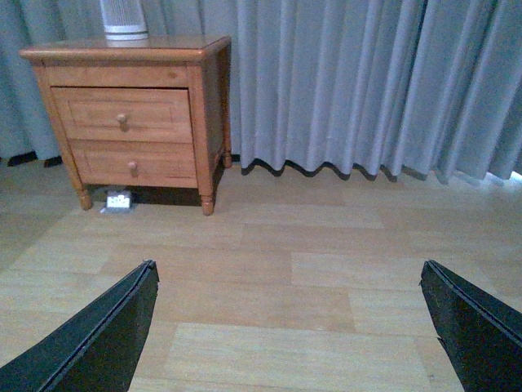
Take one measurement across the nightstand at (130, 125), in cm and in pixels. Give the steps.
Real span: about 53.9 cm
Endpoints: (52, 126), (228, 125)
Span in pixels = sqrt((228 - 52)^2 + (126 - 125)^2) = 176 px
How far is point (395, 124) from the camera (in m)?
1.155
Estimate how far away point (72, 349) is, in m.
0.065
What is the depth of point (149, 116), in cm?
86.6
